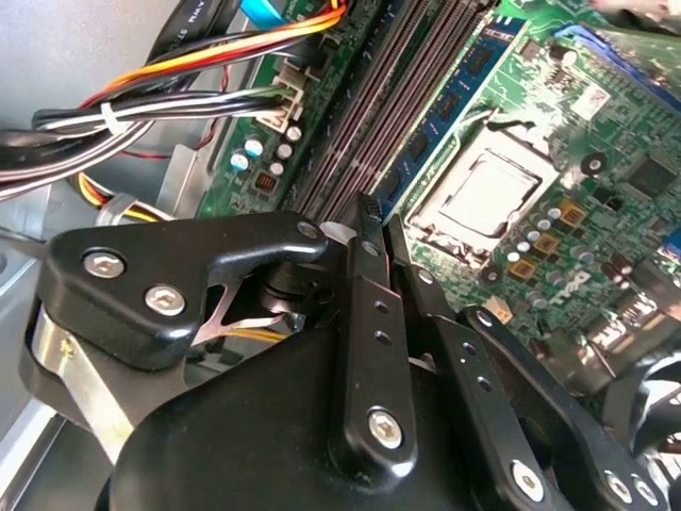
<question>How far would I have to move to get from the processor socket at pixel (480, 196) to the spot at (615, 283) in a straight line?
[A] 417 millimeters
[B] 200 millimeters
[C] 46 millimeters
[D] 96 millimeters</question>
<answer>D</answer>
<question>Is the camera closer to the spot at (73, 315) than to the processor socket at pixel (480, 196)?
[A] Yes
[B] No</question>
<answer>A</answer>
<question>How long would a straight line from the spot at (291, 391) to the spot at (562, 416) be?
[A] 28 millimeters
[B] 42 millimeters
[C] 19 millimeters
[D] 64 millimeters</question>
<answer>D</answer>
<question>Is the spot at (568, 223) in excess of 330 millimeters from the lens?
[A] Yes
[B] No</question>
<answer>B</answer>
